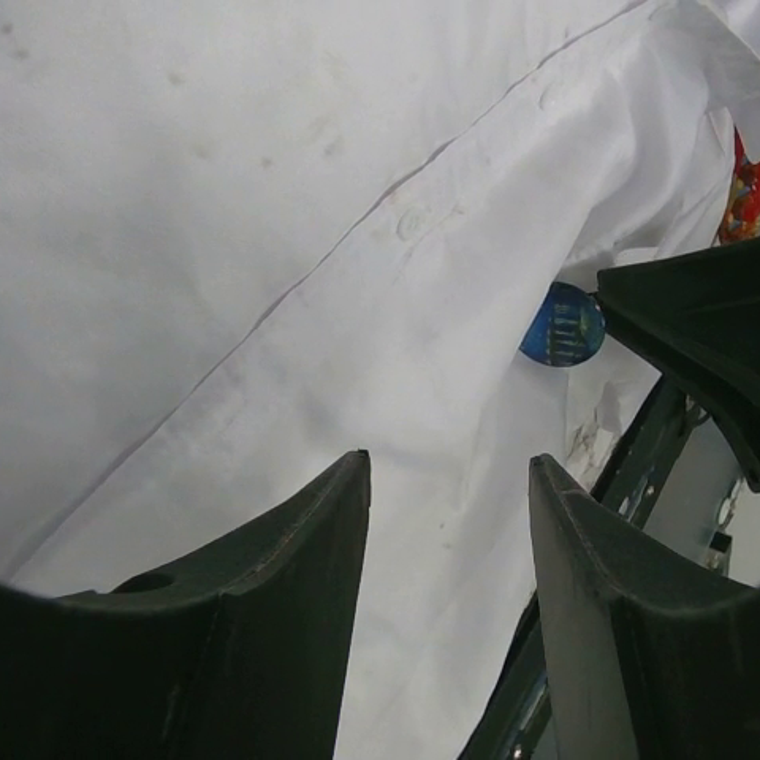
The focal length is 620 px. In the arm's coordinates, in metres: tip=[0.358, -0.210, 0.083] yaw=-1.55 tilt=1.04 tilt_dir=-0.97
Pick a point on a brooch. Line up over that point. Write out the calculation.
Brooch: at (561, 325)
Going straight down, the gripper lands at: (289, 409)
Error right in the image ≈ 0.132 m
Error up in the image ≈ -0.004 m
Image right, in the arm's axes = (cos(yaw), sin(yaw)) = (cos(-1.55), sin(-1.55)) = (0.021, -1.000)
Image up, in the arm's axes = (-sin(yaw), cos(yaw)) = (1.000, 0.021)
Move = error right · image right + error up · image up = 0.132 · (0.021, -1.000) + (-0.004) · (1.000, 0.021) = (-0.001, -0.132) m
Goal = tip + move = (0.358, -0.210) + (-0.001, -0.132) = (0.357, -0.342) m
Distance to move = √((-0.001)² + (-0.132)²) = 0.132 m
Lined up to begin with (within 0.02 m)? 0.132 ≥ 0.02, so no
